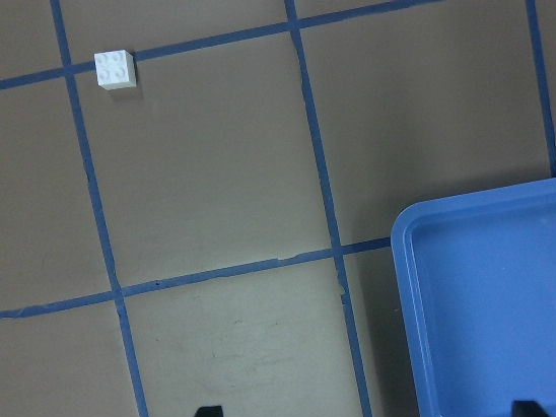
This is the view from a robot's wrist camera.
The white block at (x=116, y=71) width?
3.6 centimetres
Quick one: depth of the white block at (x=116, y=71)?
47.2 centimetres
